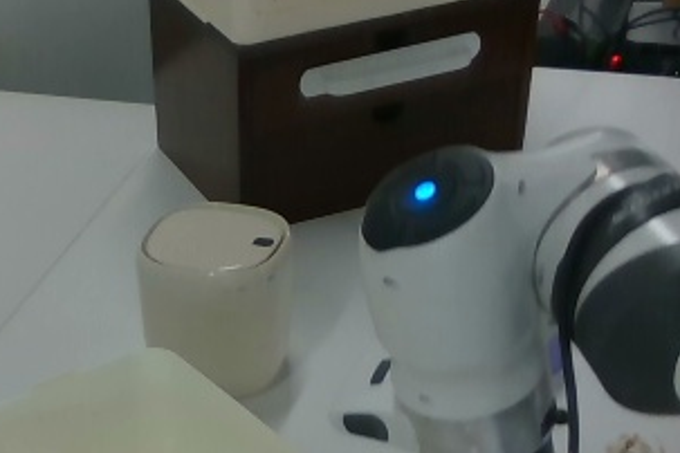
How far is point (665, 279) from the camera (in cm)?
64.3
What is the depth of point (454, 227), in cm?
67.2
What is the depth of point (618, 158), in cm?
70.7
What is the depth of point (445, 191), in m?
0.685
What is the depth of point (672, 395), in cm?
65.6
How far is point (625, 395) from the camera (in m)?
0.673
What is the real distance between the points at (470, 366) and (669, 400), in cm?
10.5
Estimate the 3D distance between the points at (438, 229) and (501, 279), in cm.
4.6
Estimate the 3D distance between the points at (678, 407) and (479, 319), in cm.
10.5
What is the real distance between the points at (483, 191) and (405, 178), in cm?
4.6
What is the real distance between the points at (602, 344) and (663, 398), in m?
0.038
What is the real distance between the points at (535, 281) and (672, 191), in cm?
8.2
